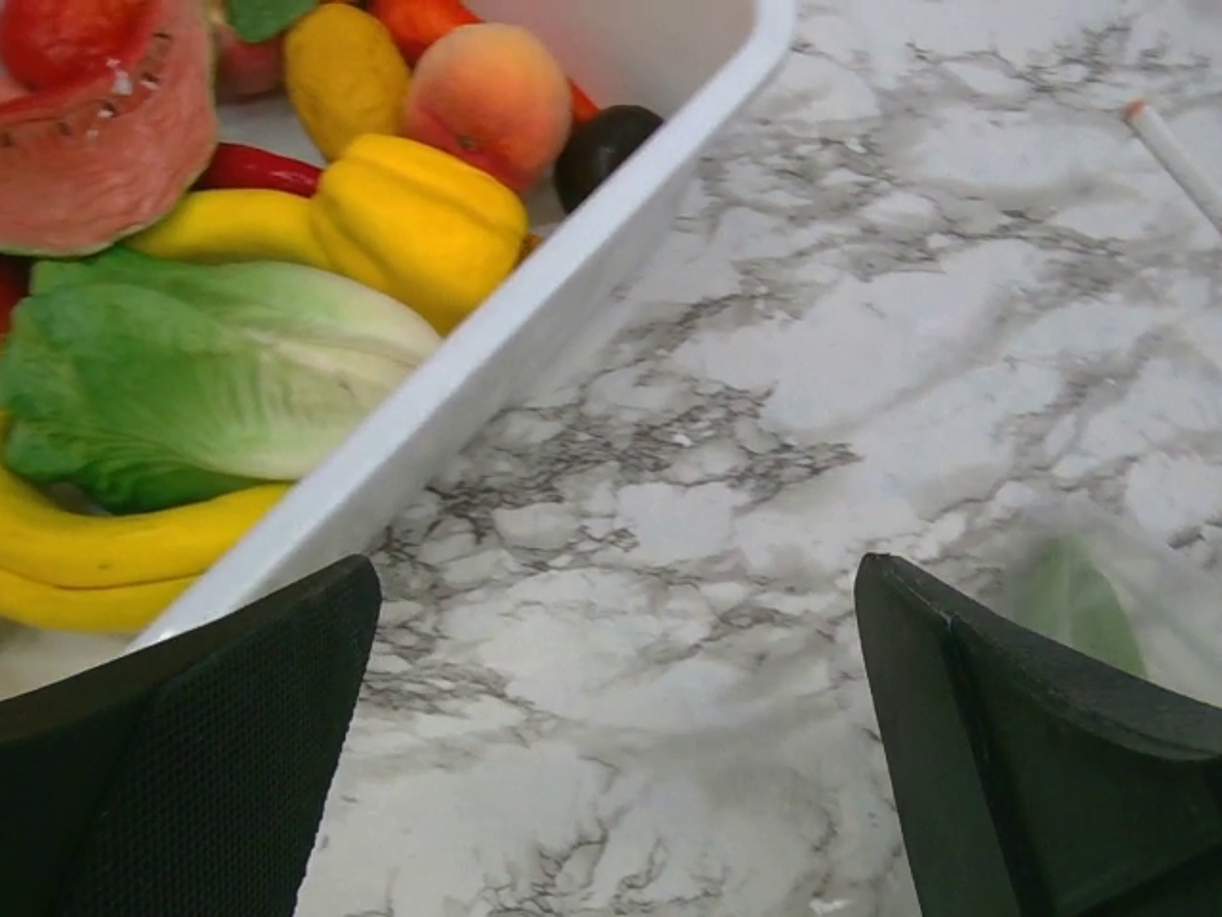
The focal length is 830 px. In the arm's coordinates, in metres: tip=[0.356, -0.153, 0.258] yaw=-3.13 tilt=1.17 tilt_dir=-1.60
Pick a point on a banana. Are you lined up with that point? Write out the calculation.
Banana: pixel (67, 549)
Spot straight below the gripper: (585, 662)
Offset right in the image ≈ -0.192 m
Offset up in the image ≈ 0.035 m
Image right, in the arm's axes = (cos(yaw), sin(yaw)) = (cos(-3.13), sin(-3.13)) = (-1.000, -0.012)
Image up, in the arm's axes = (-sin(yaw), cos(yaw)) = (0.012, -1.000)
Move = offset right × image right + offset up × image up = -0.192 × (-1.000, -0.012) + 0.035 × (0.012, -1.000) = (0.192, -0.033) m
Goal = tip + move = (0.356, -0.153) + (0.192, -0.033) = (0.548, -0.186) m
Distance to move = √(0.192² + (-0.033)²) = 0.195 m
Lined up (within 0.02 m)? 0.195 ≥ 0.02, so no
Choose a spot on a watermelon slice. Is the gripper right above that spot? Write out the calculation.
Watermelon slice: pixel (50, 172)
Spot straight below the gripper: (585, 662)
Offset right in the image ≈ -0.220 m
Offset up in the image ≈ 0.187 m
Image right, in the arm's axes = (cos(yaw), sin(yaw)) = (cos(-3.13), sin(-3.13)) = (-1.000, -0.012)
Image up, in the arm's axes = (-sin(yaw), cos(yaw)) = (0.012, -1.000)
Move = offset right × image right + offset up × image up = -0.220 × (-1.000, -0.012) + 0.187 × (0.012, -1.000) = (0.222, -0.184) m
Goal = tip + move = (0.356, -0.153) + (0.222, -0.184) = (0.578, -0.337) m
Distance to move = √(0.222² + (-0.184)²) = 0.288 m
Lined up (within 0.02 m)? 0.288 ≥ 0.02, so no
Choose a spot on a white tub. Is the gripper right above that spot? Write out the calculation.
White tub: pixel (674, 56)
Spot straight below the gripper: (585, 662)
Offset right in the image ≈ 0.033 m
Offset up in the image ≈ 0.255 m
Image right, in the arm's axes = (cos(yaw), sin(yaw)) = (cos(-3.13), sin(-3.13)) = (-1.000, -0.012)
Image up, in the arm's axes = (-sin(yaw), cos(yaw)) = (0.012, -1.000)
Move = offset right × image right + offset up × image up = 0.033 × (-1.000, -0.012) + 0.255 × (0.012, -1.000) = (-0.030, -0.255) m
Goal = tip + move = (0.356, -0.153) + (-0.030, -0.255) = (0.326, -0.408) m
Distance to move = √((-0.030)² + (-0.255)²) = 0.257 m
Lined up (within 0.02 m)? 0.257 ≥ 0.02, so no
